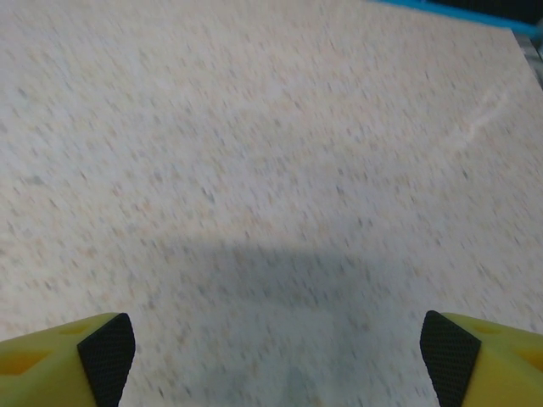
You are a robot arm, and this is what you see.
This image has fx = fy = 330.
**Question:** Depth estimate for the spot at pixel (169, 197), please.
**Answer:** 19.7 centimeters

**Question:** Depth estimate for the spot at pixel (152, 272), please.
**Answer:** 17.4 centimeters

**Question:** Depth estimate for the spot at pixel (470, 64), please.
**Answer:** 32.7 centimeters

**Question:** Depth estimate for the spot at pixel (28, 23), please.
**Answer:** 25.3 centimeters

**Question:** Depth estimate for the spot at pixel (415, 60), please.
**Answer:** 31.3 centimeters

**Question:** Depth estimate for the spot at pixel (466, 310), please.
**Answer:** 19.2 centimeters

